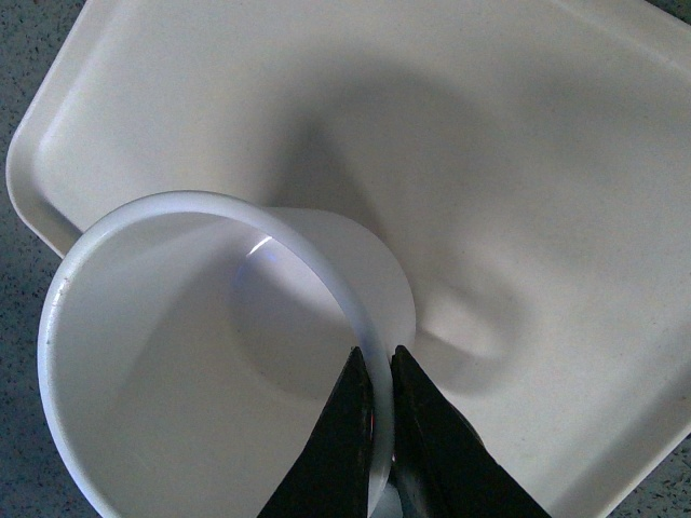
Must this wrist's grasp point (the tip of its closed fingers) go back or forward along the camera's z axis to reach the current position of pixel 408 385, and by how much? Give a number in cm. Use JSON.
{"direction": "back", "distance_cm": 1.7}

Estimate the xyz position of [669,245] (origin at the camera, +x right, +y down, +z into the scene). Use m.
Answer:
(0.114, -0.007, 0.150)

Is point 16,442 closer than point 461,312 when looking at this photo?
No

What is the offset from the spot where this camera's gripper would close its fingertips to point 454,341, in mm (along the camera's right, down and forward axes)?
(34, 7, 66)

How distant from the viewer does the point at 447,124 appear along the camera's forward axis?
0.169 m

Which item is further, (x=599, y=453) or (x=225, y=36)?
(x=225, y=36)

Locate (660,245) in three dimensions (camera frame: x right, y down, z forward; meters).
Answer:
(0.111, -0.007, 0.150)

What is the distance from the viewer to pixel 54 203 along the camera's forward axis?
0.218 m

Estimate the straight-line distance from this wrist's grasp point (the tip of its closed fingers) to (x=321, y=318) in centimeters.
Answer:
7.9

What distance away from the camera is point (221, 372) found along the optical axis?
0.548 ft

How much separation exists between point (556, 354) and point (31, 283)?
251mm

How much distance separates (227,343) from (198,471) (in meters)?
0.059

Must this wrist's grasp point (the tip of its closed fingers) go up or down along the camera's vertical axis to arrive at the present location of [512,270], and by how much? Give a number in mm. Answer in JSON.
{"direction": "up", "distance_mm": 20}

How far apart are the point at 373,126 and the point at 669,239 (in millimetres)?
116

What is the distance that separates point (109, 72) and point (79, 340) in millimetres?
160

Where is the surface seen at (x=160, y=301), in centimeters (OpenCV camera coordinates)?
(-6.1, 1.2, 14.1)

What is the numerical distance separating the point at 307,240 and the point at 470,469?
0.048 metres

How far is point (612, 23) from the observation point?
0.156 meters

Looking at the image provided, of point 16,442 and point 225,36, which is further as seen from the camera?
point 16,442

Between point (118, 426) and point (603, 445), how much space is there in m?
0.160

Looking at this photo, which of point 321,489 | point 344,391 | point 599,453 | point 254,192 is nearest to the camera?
point 321,489

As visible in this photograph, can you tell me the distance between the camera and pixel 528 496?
61mm

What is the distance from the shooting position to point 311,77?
18.4 centimetres

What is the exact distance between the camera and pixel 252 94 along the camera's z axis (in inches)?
7.51

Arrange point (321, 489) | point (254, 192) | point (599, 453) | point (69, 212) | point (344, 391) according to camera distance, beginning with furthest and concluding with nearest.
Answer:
point (69, 212), point (254, 192), point (599, 453), point (344, 391), point (321, 489)

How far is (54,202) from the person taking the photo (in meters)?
0.218

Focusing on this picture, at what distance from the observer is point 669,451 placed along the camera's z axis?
14.5cm
